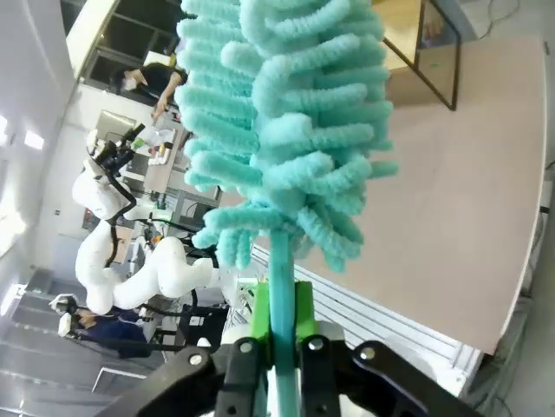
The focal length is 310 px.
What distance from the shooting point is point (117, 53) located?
5473mm

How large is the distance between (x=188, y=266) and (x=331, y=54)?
1078mm

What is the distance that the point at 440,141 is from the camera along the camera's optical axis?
0.554 m

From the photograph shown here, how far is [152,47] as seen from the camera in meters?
5.823

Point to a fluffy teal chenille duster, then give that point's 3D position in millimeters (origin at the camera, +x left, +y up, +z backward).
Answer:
(286, 131), at (-3, 28, -101)

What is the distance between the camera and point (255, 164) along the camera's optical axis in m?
0.112

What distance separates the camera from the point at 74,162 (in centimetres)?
552.7

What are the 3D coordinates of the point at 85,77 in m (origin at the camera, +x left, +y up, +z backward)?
(4.034, 2.896, -5.263)

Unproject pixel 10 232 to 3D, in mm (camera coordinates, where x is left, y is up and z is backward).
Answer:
(3938, -247, -3413)

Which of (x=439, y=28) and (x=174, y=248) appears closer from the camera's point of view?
(x=439, y=28)

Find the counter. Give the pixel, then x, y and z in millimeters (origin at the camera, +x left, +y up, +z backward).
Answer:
(460, 191), at (-334, 44, -501)

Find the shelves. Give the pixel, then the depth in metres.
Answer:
(403, 26), 0.472 metres

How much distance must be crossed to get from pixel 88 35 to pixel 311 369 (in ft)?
23.338

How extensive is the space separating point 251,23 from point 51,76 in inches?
199.33

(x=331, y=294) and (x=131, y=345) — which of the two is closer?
(x=131, y=345)

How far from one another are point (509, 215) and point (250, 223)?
0.493 meters

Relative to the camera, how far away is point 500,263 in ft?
1.352

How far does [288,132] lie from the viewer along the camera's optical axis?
0.101 meters

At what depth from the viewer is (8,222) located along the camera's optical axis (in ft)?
10.601

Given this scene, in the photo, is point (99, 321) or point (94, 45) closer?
point (99, 321)
